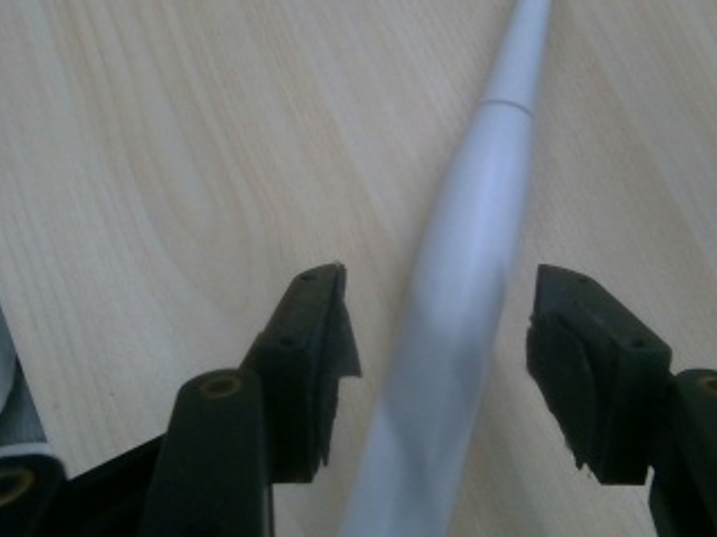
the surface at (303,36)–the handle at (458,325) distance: 4 in.
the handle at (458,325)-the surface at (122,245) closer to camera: The handle at (458,325).
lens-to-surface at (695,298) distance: 5 in.
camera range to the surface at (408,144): 6 in.
